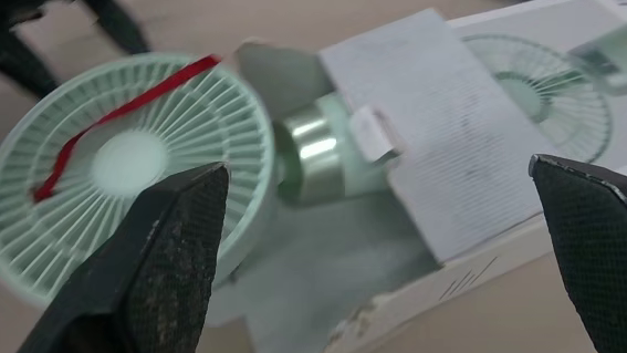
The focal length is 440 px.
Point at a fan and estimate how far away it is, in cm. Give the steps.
Location: (552, 91)
Edges: (498, 34), (606, 147)
Size in pixels = √((606 − 498)² + (147 − 34)²) = 156 px
Actual size ≈ 9.4 cm
Depth = focal length × actual size ÷ size in pixels = 440 × 9.4 ÷ 156 = 26.5 cm
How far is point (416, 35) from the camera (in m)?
0.270
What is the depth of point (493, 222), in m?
0.194
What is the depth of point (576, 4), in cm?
30.5
